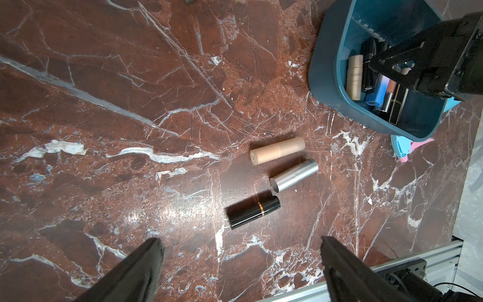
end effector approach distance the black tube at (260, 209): 0.116 m
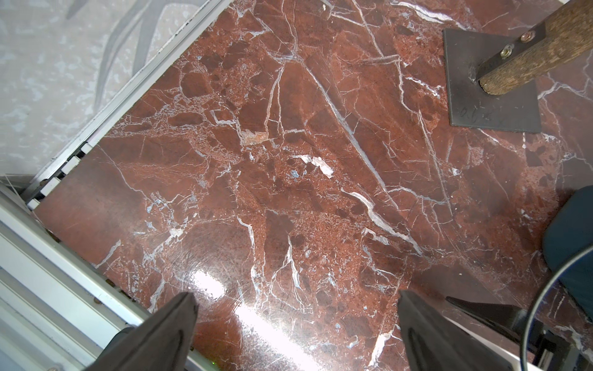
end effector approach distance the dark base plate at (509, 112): 0.249 m
